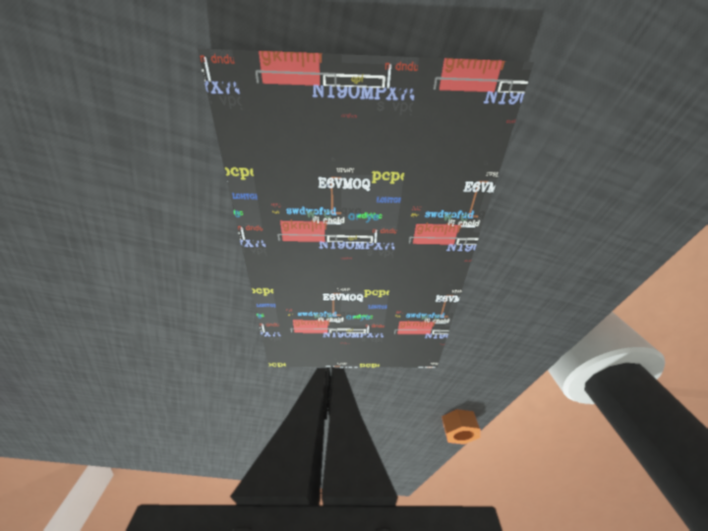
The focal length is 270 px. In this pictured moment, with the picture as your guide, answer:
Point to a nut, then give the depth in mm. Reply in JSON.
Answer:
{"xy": [461, 423], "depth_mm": 314}

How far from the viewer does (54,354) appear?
0.264 metres

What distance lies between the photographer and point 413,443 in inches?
14.79

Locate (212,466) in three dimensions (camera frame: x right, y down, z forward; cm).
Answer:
(-21.1, 30.1, 40.7)

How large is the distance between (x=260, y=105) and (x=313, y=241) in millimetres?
81

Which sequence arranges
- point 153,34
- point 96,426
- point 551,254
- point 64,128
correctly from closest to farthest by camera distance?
point 153,34 < point 64,128 < point 551,254 < point 96,426

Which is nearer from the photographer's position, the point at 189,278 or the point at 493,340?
the point at 189,278

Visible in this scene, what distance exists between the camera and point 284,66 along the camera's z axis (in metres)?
0.130

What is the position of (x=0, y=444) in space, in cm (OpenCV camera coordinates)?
(-47.0, 23.9, 36.1)

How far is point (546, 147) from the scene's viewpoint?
0.167 meters

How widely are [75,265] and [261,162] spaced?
7.09 inches

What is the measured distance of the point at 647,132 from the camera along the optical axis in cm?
16.3

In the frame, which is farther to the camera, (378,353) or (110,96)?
(378,353)

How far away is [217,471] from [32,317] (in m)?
0.332

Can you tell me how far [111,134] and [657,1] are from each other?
11.57 inches

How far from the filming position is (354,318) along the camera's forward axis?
221 millimetres

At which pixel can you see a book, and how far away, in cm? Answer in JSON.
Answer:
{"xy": [359, 194], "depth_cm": 16.4}

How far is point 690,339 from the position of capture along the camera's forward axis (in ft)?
3.858

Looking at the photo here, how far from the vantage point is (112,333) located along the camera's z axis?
25.0cm
